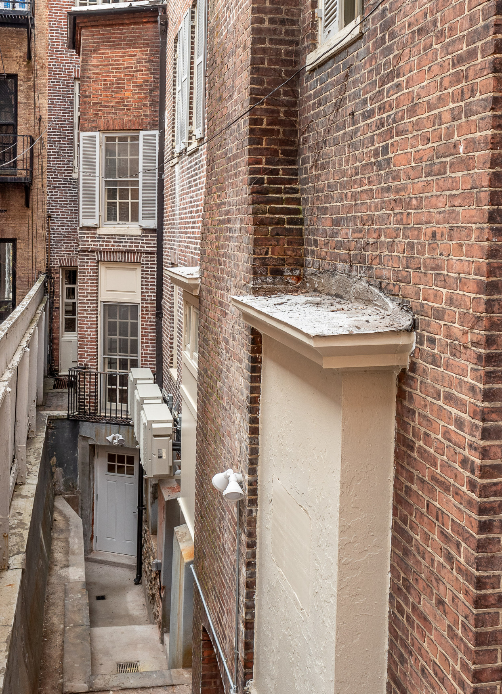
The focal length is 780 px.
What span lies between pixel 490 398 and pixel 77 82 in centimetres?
2049

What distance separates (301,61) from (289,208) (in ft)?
3.58

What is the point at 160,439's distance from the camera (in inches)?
488

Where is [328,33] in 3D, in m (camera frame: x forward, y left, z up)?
(5.17, -0.51, 2.05)

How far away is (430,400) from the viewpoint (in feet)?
11.3

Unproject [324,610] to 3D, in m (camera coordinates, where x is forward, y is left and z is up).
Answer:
(4.03, -0.37, -1.35)

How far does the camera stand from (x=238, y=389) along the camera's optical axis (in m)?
6.27

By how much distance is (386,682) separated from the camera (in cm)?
393

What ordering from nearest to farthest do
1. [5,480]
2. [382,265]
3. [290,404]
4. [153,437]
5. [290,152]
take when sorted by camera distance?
[382,265]
[290,404]
[290,152]
[5,480]
[153,437]

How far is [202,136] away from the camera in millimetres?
9400

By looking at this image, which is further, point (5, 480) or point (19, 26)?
point (19, 26)

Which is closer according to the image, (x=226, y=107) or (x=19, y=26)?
(x=226, y=107)

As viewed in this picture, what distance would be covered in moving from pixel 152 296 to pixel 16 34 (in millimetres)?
9889

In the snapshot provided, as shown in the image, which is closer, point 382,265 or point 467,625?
point 467,625

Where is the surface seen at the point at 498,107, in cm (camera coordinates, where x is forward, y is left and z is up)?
(293, -91, 88)

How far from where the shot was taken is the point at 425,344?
3.50m

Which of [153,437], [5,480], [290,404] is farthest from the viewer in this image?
[153,437]

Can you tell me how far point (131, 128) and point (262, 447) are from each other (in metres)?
11.6

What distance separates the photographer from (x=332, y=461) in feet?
12.9

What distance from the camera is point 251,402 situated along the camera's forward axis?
5.83 meters

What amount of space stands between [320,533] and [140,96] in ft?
43.9

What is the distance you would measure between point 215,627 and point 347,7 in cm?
527

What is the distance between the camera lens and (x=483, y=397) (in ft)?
9.83
